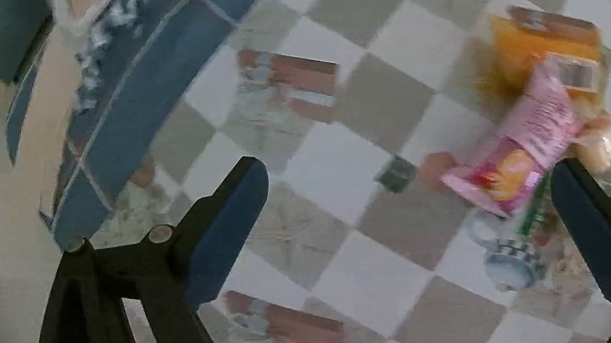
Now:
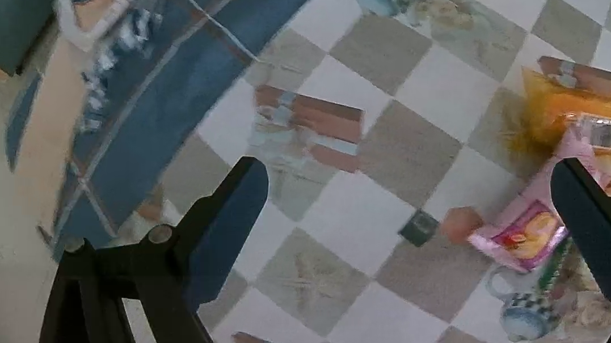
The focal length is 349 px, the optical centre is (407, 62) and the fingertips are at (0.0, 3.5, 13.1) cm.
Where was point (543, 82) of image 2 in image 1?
[512, 29]
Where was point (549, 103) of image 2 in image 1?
[518, 47]
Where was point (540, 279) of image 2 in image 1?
[522, 224]
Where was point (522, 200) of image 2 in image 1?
[494, 140]
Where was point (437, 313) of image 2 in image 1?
[420, 261]
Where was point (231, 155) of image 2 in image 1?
[216, 116]
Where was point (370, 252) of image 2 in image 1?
[350, 200]
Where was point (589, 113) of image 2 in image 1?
[555, 52]
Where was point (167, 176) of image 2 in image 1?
[158, 143]
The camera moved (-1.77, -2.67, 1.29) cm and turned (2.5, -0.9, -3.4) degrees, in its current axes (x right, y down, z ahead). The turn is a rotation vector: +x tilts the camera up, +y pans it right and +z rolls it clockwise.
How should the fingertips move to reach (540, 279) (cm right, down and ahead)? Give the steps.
Match in image 1: (522, 224)
Lens distortion: too large to triangulate
Estimated depth ≈ 21.2 cm
Right of the camera ≈ 10.0 cm
Down from the camera ≈ 16.4 cm
Offset = (right, down, depth) − fingertips = (10.0, 16.4, 21.2) − (0.0, 3.5, 13.1) = (10.0, 12.9, 8.1) cm
Between the fingers? no
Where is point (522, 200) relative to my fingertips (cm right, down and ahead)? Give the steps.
Match in image 1: (494, 140)
Lens distortion: too large to triangulate
Estimated depth ≈ 21.0 cm
Right of the camera ≈ 7.6 cm
Down from the camera ≈ 9.1 cm
Offset = (right, down, depth) − fingertips = (7.6, 9.1, 21.0) − (0.0, 3.5, 13.1) = (7.6, 5.6, 7.9) cm
Between the fingers? no
